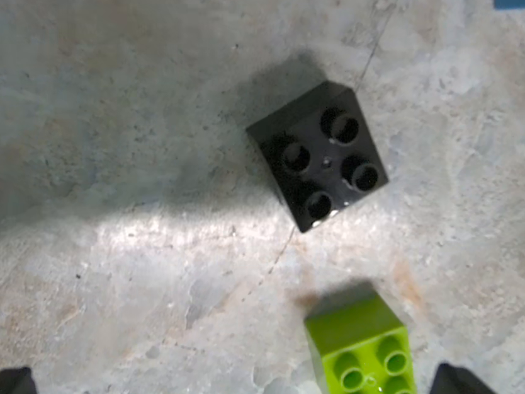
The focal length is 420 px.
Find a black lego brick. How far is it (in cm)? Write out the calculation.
Location: (315, 138)
Edge pixels: (274, 178), (368, 128)
Size in the image = √((368 − 274)² + (178 − 128)²) = 106 px
True size ≈ 3.0 cm
Depth = focal length × true size / size in the image = 420 × 3.0 / 106 = 11.9 cm
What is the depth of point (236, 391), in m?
0.165
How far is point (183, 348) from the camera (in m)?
0.156
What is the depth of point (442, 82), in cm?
14.7
